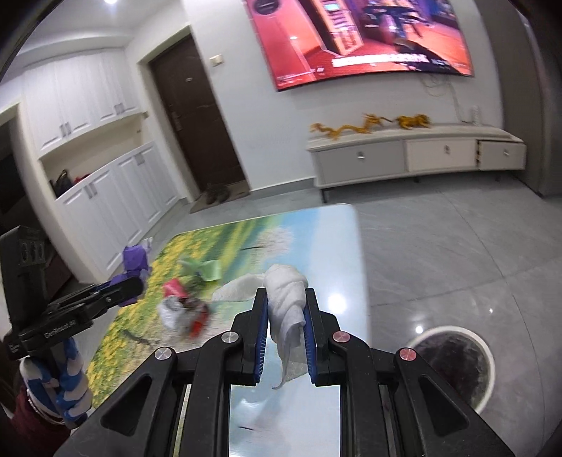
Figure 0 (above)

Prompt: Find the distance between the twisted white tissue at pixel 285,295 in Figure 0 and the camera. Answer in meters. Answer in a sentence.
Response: The photo places the twisted white tissue at pixel 285,295 in Figure 0 at a depth of 0.11 metres.

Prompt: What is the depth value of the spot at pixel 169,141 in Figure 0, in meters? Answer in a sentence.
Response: Relative to the camera, the spot at pixel 169,141 in Figure 0 sits at a depth of 2.22 metres.

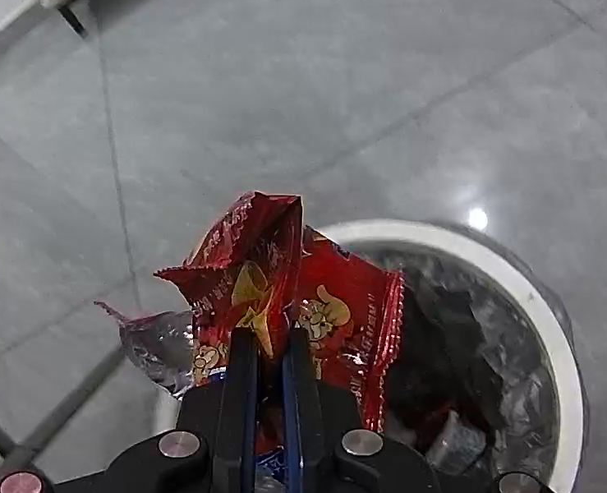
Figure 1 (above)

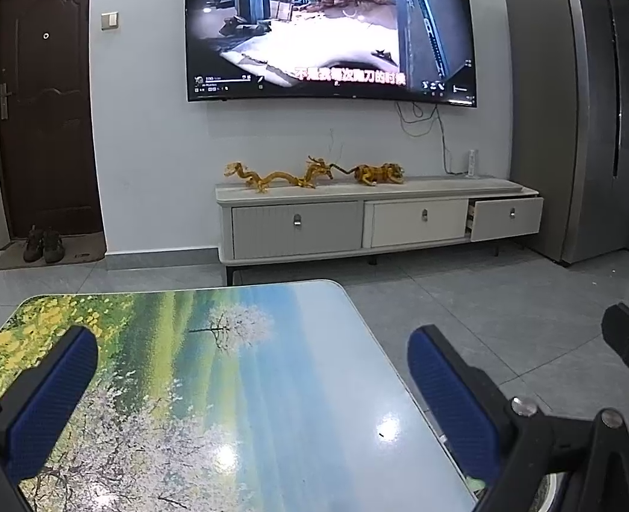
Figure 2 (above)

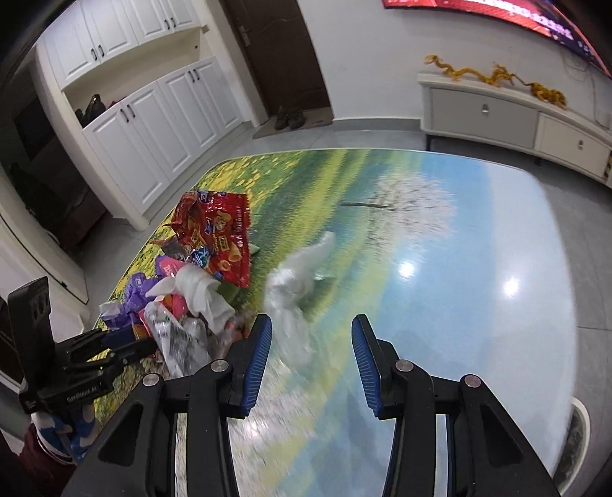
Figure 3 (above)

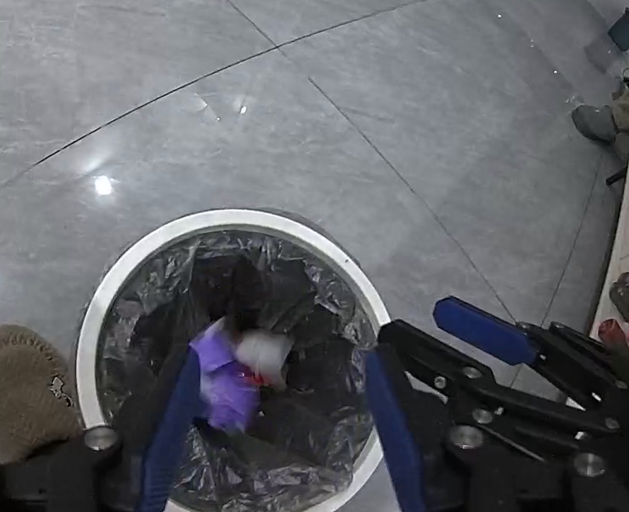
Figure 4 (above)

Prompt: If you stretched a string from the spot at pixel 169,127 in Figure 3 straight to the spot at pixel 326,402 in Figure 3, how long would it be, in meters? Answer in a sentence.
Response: Taking depth into account, the spot at pixel 169,127 in Figure 3 and the spot at pixel 326,402 in Figure 3 are 2.04 metres apart.

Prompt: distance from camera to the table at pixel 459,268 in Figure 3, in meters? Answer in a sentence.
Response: Along the camera's viewing axis, the table at pixel 459,268 in Figure 3 is 0.17 metres out.

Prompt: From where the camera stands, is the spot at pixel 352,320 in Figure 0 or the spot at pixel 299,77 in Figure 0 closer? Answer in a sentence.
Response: Between the spot at pixel 352,320 in Figure 0 and the spot at pixel 299,77 in Figure 0, the one closer to the camera is the spot at pixel 352,320 in Figure 0.

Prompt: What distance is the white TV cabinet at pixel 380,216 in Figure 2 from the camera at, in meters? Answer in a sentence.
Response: The range from the camera to the white TV cabinet at pixel 380,216 in Figure 2 is 1.67 metres.

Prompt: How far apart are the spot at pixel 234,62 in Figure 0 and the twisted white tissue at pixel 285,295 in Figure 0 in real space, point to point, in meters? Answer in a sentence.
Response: distance from the spot at pixel 234,62 in Figure 0 to the twisted white tissue at pixel 285,295 in Figure 0 is roughly 1.75 metres

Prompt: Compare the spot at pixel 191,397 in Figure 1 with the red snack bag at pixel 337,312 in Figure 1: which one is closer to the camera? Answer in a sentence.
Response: Looking at the spot at pixel 191,397 in Figure 1 and the red snack bag at pixel 337,312 in Figure 1, what sits nearer the lens is the spot at pixel 191,397 in Figure 1.

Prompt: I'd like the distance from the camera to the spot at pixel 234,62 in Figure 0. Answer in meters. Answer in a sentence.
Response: Along the camera's viewing axis, the spot at pixel 234,62 in Figure 0 is 1.26 metres out.

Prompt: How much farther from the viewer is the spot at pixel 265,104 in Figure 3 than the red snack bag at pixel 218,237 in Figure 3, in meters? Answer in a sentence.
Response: Subtracting the depth of the red snack bag at pixel 218,237 in Figure 3 from that of the spot at pixel 265,104 in Figure 3 gives 1.92 metres.

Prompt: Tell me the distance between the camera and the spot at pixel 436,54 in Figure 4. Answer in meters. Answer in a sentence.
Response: The camera is separated from the spot at pixel 436,54 in Figure 4 by 1.03 metres.

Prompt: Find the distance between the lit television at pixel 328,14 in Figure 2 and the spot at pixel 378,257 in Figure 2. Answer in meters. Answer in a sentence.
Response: The lit television at pixel 328,14 in Figure 2 and the spot at pixel 378,257 in Figure 2 sit about 1.25 metres from each other.

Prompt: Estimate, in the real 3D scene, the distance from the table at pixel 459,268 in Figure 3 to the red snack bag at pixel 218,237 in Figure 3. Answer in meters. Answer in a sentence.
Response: The vector from the table at pixel 459,268 in Figure 3 to the red snack bag at pixel 218,237 in Figure 3 has a length of 0.19 metres.

